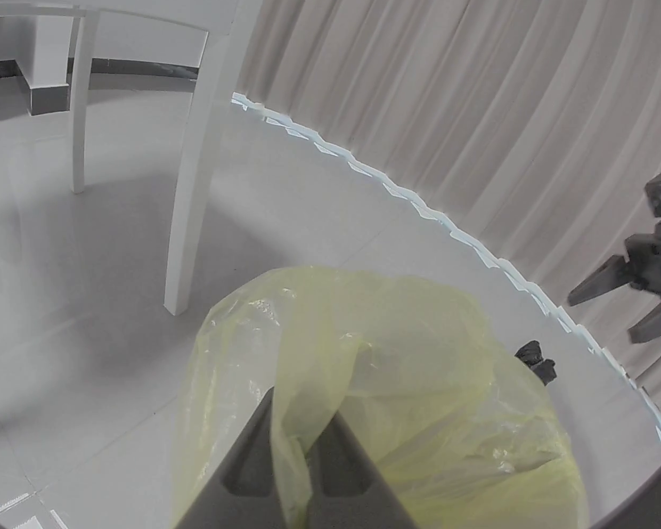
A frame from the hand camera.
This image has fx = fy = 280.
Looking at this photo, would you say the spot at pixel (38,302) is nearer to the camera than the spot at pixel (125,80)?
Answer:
Yep
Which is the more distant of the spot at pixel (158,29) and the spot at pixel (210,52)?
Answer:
In terms of distance to the camera, between the spot at pixel (158,29) and the spot at pixel (210,52) the larger belongs to the spot at pixel (158,29).
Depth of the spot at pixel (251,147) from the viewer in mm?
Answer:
The camera sees the spot at pixel (251,147) at a depth of 974 mm.
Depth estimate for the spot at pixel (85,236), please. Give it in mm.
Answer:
The depth at the spot at pixel (85,236) is 358 mm.
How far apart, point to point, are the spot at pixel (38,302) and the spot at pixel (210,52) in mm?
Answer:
Between the spot at pixel (38,302) and the spot at pixel (210,52), the distance is 384 mm.
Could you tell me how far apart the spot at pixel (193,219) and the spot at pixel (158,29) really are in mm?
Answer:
The actual distance between the spot at pixel (193,219) and the spot at pixel (158,29) is close to 1841 mm.
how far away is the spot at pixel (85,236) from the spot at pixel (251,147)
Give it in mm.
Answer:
A straight line from the spot at pixel (251,147) to the spot at pixel (85,236) would be 747 mm long.
